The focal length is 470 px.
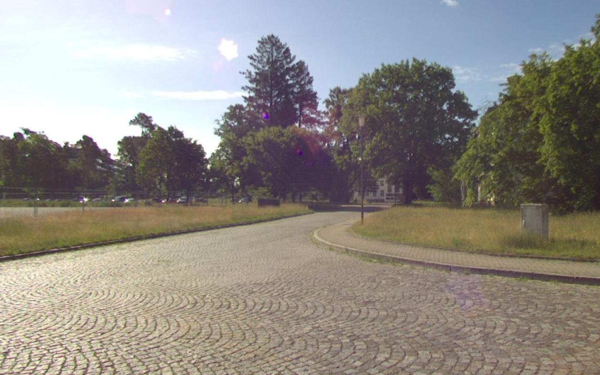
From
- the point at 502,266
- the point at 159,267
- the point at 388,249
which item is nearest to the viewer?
the point at 502,266

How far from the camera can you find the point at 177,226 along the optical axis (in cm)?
2526

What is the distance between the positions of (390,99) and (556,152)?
33.4 m

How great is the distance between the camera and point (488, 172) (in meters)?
26.9

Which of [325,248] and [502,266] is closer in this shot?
[502,266]

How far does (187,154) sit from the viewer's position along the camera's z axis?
68.2 meters

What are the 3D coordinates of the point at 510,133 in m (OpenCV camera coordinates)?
(14.36, -3.59, 31.42)

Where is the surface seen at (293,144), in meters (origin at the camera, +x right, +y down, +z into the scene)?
(-0.78, -5.49, 63.00)

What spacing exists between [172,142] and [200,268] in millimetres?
63286

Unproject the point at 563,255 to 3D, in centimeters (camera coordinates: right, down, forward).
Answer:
(603, 151, 1046)

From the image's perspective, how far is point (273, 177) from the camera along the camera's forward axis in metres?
63.0

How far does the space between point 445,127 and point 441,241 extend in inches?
1776

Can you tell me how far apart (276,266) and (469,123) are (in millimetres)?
51148

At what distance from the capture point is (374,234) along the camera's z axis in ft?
57.3

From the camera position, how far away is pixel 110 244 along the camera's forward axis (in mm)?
18149

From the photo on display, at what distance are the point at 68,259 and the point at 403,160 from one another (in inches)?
1788

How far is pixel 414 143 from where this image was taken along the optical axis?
56409 millimetres

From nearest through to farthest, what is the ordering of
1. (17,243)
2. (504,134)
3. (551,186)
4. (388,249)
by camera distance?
1. (388,249)
2. (17,243)
3. (551,186)
4. (504,134)

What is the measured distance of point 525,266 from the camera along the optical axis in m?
10.2

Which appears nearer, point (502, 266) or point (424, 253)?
point (502, 266)

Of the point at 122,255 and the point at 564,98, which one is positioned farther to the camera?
the point at 564,98

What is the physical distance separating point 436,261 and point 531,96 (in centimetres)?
1912

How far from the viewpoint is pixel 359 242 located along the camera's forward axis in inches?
663
